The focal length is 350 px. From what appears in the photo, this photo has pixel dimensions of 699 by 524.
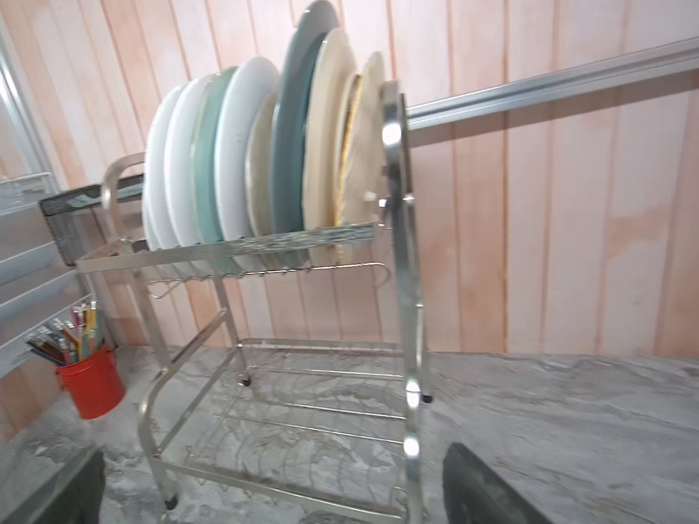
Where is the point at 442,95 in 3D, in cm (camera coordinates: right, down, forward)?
(12.6, -22.6, 54.7)

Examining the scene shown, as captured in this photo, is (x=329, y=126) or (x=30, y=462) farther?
(x=30, y=462)

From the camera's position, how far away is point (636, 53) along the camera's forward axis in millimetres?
486

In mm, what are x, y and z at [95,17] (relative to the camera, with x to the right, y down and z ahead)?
(-476, -436, 569)

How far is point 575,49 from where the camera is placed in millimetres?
510

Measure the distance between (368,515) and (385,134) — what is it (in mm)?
338

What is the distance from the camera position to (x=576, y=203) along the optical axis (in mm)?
574

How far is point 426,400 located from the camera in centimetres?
55.5

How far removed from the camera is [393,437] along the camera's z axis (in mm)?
497

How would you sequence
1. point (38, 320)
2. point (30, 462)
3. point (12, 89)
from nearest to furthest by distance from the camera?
point (30, 462)
point (38, 320)
point (12, 89)

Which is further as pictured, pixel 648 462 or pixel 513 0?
pixel 513 0

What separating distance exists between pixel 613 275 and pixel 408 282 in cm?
43.3

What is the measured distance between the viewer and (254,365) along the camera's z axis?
67.3cm

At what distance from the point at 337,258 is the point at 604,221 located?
45.2 centimetres

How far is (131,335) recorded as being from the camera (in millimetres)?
818

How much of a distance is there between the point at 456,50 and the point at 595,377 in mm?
471

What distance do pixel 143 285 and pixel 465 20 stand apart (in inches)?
21.09

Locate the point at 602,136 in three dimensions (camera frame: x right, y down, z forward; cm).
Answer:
(31.6, -15.3, 54.0)

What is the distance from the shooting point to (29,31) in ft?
1.930

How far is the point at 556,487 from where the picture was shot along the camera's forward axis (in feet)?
1.415

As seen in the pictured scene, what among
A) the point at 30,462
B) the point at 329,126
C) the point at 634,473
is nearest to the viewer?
the point at 329,126

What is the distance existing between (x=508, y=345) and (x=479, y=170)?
28.4cm

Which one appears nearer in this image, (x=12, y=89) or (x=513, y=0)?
(x=513, y=0)
